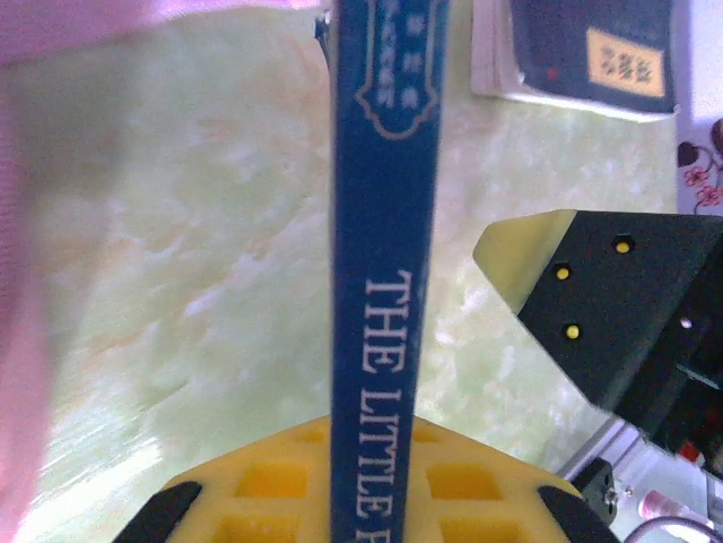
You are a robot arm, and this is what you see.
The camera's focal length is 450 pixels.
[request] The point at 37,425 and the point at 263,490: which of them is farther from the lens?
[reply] point at 37,425
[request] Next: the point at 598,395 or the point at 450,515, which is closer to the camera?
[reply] point at 450,515
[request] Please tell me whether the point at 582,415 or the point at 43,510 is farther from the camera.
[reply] point at 582,415
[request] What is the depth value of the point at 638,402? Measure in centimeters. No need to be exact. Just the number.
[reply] 12
